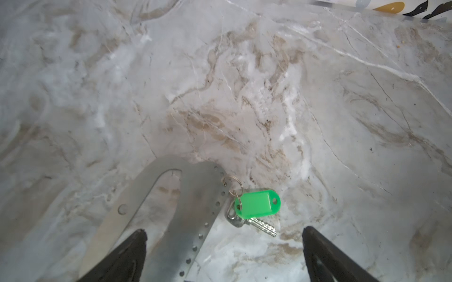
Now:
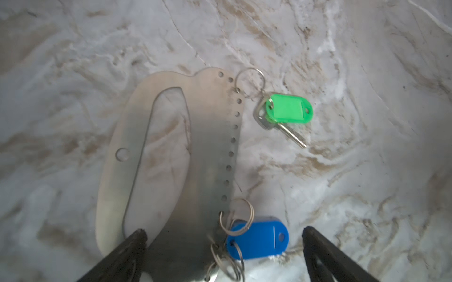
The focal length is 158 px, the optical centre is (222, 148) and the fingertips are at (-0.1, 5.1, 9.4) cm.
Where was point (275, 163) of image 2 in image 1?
[248, 258]
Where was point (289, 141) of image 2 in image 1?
[260, 232]
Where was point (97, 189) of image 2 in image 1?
out of view
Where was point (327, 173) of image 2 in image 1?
[300, 256]
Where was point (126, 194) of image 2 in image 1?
out of view
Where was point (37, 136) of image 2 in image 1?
[52, 277]
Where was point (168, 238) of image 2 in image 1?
out of view
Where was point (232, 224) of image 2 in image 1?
out of view
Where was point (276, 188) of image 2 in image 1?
[251, 281]
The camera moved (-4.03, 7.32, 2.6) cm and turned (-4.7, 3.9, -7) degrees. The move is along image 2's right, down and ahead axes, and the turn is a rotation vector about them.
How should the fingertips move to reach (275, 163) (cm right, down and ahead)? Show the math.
Match in image 1: (248, 258)
Lens distortion: small, but non-square pixels can throw off triangulation
Depth ≈ 12.9 cm
Right of the camera = (x - centre x) · depth / focal length = (275 - 222) · 12.9 / 158 = 4.3 cm
Down from the camera = (y - centre y) · depth / focal length = (163 - 148) · 12.9 / 158 = 1.2 cm
From the fingertips = (right, down, depth) - fingertips = (4.3, 1.2, 12.9) - (-0.1, 5.1, 9.4) = (4.4, -3.9, 3.5) cm
Would the fingertips close on that exact spot? no
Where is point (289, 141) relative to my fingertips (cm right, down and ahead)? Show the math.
Match in image 1: (260, 232)
Lens distortion: small
Without the rotation = (260, 232) rotated by (4.7, -3.9, 7) degrees = (238, 218)
Disparity in y = 218 - 141 = 77 px
Pixels from centre = 218 - 148 = 70 px
Depth = (focal length · move down - pixels from centre · move ahead) / disparity = (158 · 7.32 - 70 · 2.6) / 77 = (1156.56 - 182) / 77 = 974.56 / 77 = 12.7 cm
Right of the camera = (x - centre x) · depth / focal length = (289 - 222) · 12.7 / 158 = 5.4 cm
Down from the camera = (y - centre y) · depth / focal length = (141 - 148) · 12.7 / 158 = -0.6 cm
From the fingertips = (right, down, depth) - fingertips = (5.4, -0.6, 12.7) - (-0.1, 5.1, 9.4) = (5.5, -5.7, 3.3) cm
Would the fingertips close on that exact spot? no
